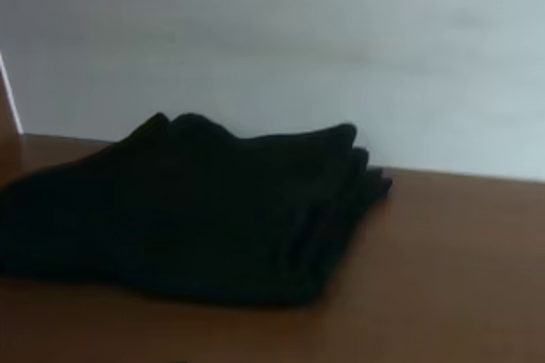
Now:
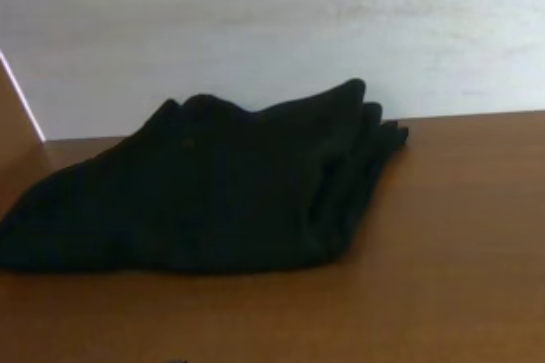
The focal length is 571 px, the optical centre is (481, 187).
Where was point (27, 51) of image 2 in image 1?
[22, 44]
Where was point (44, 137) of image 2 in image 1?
[22, 130]
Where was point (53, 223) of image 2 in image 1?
[25, 226]
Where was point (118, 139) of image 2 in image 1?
[101, 144]
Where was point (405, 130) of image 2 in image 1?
[389, 181]
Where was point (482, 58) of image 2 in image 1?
[472, 123]
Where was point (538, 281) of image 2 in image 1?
[501, 353]
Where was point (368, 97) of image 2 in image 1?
[358, 142]
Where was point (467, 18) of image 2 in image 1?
[463, 84]
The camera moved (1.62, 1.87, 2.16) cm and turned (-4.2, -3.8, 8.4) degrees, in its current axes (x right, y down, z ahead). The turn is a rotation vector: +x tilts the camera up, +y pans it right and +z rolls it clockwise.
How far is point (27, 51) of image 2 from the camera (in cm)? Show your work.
Match in image 1: (22, 44)
Lens distortion: too large to triangulate
Depth ~ 63.4 cm
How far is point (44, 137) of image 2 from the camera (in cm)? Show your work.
Match in image 1: (22, 130)
Lens distortion: too large to triangulate
Depth ~ 68.7 cm
